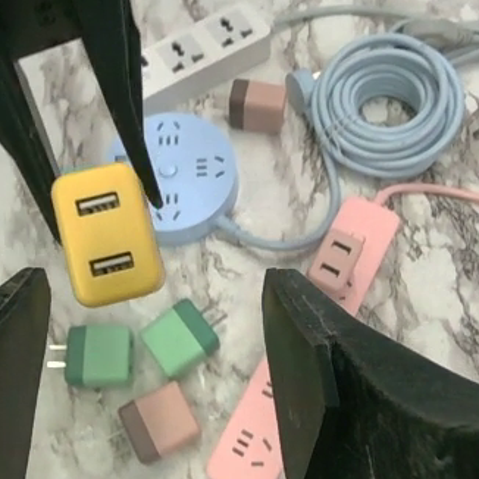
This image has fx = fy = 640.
Assuming the yellow USB plug at <115, 266> and the pink power strip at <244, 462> were identical in real size, which would cover more pixels, the pink power strip or the yellow USB plug at <115, 266>?
The yellow USB plug.
Which direction should the pink power strip be nudged, left or right, to bring it sideways toward the yellow USB plug at <115, 266> in the picture?
Left.
Would a robot that believes the pink power strip is further left than the yellow USB plug at <115, 266> in this view be mistaken?
Yes.
Suppose a depth-based mist overlay is applied to the picture. Which of the pink power strip or the yellow USB plug at <115, 266> would be hidden less by the mist?
The yellow USB plug.
